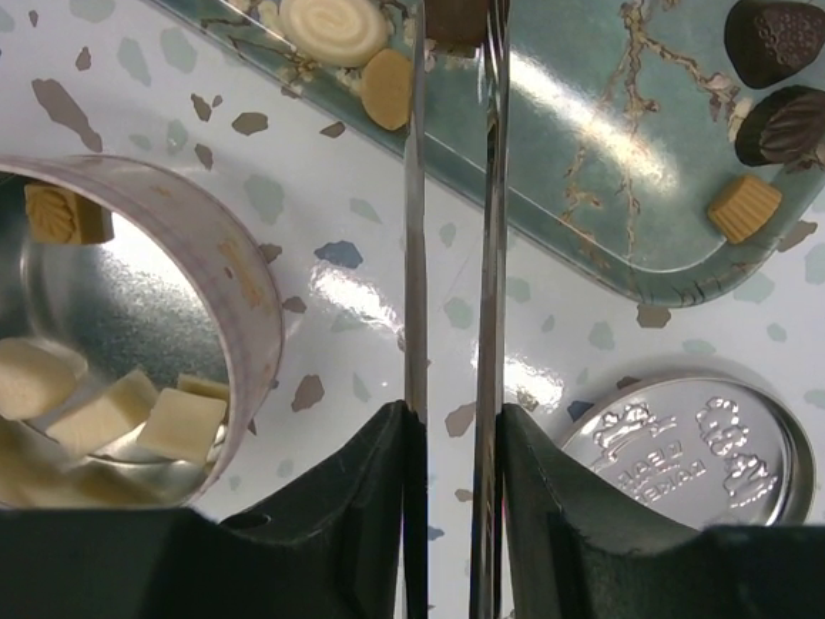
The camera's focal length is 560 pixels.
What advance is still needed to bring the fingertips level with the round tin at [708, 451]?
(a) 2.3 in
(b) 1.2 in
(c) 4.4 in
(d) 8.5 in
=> (a)
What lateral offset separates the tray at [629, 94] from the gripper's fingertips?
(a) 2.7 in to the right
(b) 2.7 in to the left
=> (a)
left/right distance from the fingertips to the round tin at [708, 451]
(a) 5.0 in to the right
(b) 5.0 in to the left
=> (a)
